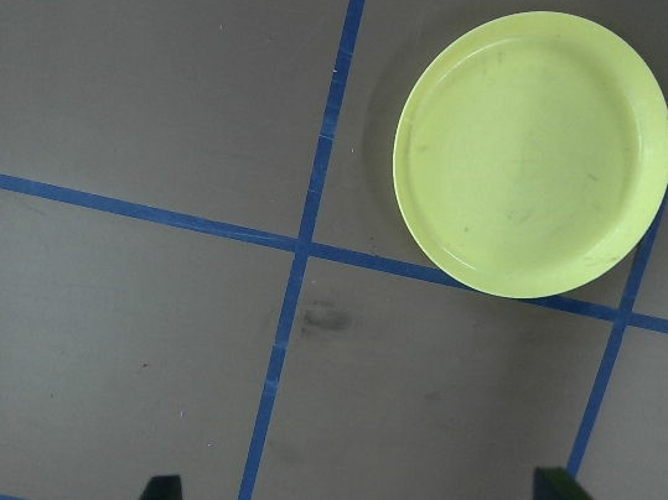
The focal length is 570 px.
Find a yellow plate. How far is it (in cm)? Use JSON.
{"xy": [532, 156], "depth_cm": 39.1}
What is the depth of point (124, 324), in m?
0.411
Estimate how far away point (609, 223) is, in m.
0.398
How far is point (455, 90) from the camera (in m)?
0.382
